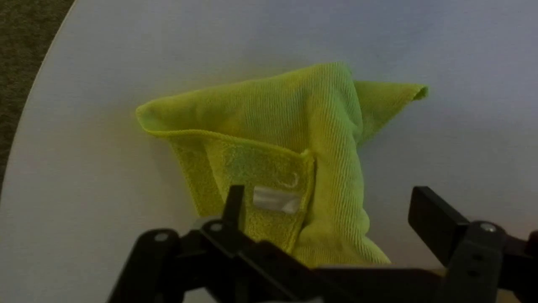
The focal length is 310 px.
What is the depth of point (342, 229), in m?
0.223
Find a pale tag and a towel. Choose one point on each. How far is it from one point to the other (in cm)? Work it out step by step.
Pale tag: at (272, 200), depth ≈ 26.7 cm
Towel: at (261, 107), depth ≈ 24.7 cm
Gap across the image ≈ 7.8 cm
Depth gap = 26.7 - 24.7 = 2.0 cm
Distance = √(gap across the image² + depth gap²) = √(7.8² + 2.0²) = 8.1 cm
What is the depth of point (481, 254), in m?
0.092
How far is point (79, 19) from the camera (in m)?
0.274
